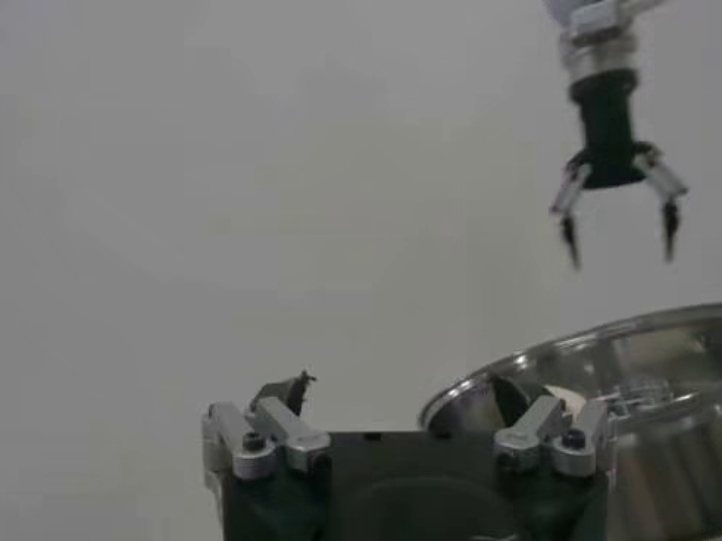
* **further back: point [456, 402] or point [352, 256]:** point [352, 256]
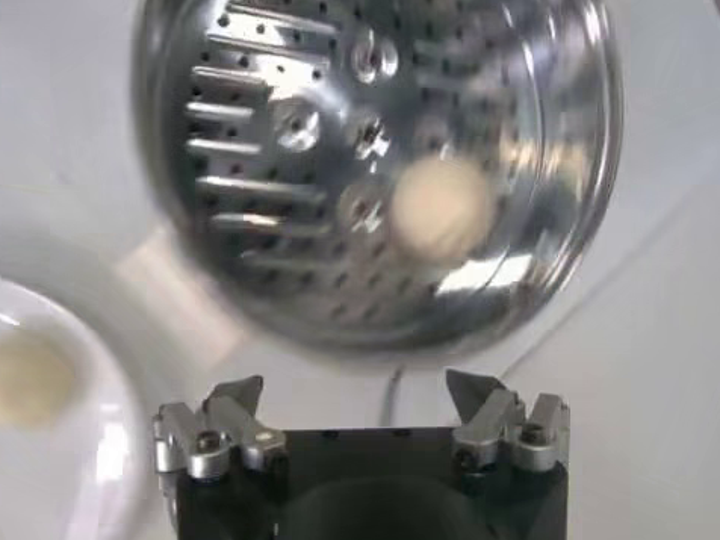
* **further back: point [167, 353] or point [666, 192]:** point [666, 192]
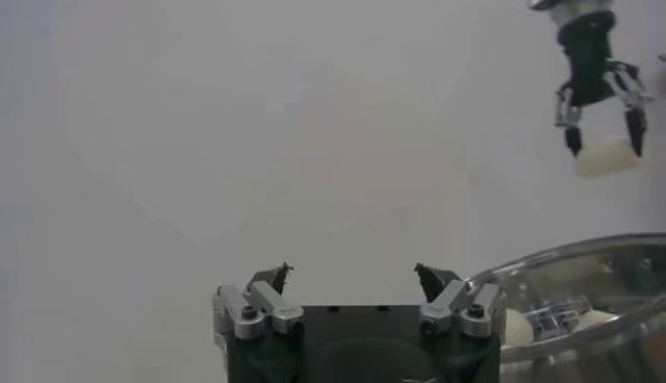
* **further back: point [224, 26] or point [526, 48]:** point [526, 48]
